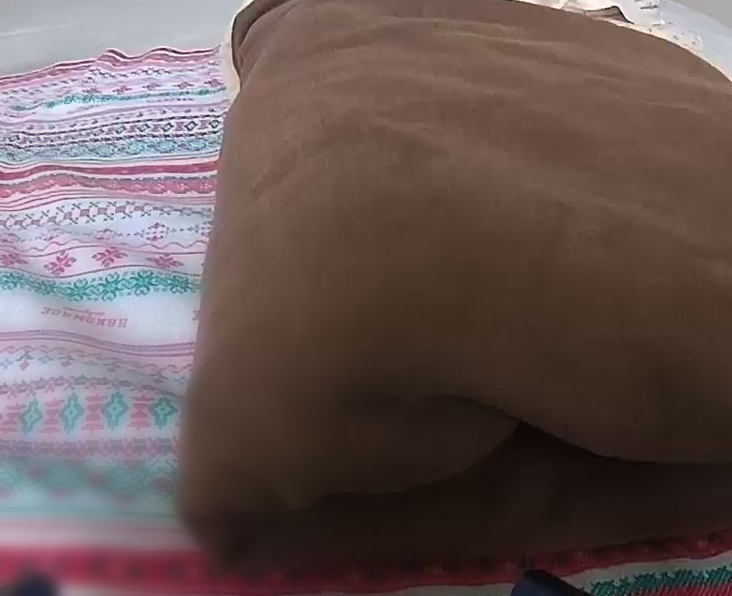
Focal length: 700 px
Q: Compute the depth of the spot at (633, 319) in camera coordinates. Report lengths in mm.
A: 162 millimeters
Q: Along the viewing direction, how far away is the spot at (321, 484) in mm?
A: 161 millimeters
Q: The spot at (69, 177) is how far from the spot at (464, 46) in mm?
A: 253 millimeters
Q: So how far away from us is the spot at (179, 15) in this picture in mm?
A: 883 millimeters
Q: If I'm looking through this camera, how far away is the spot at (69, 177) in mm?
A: 410 millimeters
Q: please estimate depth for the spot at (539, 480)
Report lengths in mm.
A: 184 millimeters
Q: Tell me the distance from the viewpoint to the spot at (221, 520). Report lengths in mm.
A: 171 millimeters
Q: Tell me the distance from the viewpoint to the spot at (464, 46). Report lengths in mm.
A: 325 millimeters
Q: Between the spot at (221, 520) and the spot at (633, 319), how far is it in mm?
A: 117 millimeters
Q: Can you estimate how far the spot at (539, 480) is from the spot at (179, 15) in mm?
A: 880 millimeters
